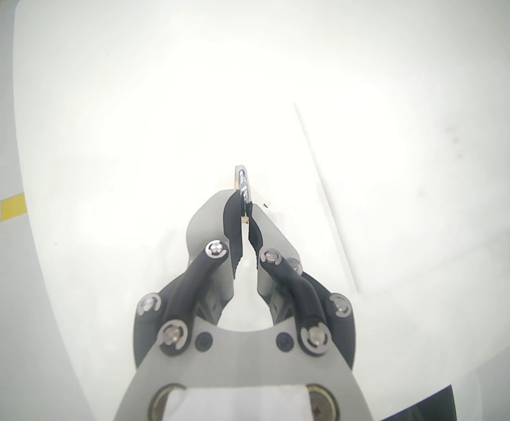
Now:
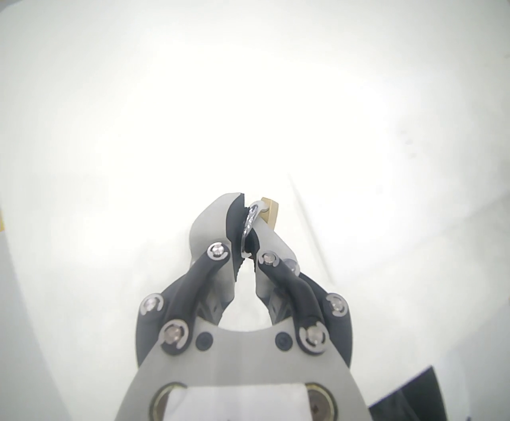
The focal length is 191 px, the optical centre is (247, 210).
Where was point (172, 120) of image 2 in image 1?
[194, 106]
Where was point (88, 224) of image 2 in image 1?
[106, 212]
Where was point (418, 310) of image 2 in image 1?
[447, 327]
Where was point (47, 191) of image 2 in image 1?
[67, 177]
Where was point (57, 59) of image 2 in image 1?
[79, 40]
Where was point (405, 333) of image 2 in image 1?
[430, 350]
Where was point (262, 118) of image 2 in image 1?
[291, 105]
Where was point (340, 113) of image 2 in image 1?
[380, 103]
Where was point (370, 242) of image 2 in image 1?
[403, 250]
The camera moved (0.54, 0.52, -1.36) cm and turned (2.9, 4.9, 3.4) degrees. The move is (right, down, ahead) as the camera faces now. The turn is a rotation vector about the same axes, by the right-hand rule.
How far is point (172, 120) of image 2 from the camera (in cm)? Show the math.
Match in image 1: (194, 106)
Lens distortion: small
Corrected for the turn = (194, 106) rotated by (-2.9, -4.9, -3.4) degrees = (172, 119)
Parallax in y = 119 - 120 = -1 px, too small to triangulate
Depth: about 19.5 cm
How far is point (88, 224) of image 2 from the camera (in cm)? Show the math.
Match in image 1: (106, 212)
Lens distortion: too large to triangulate
Depth: about 17.6 cm
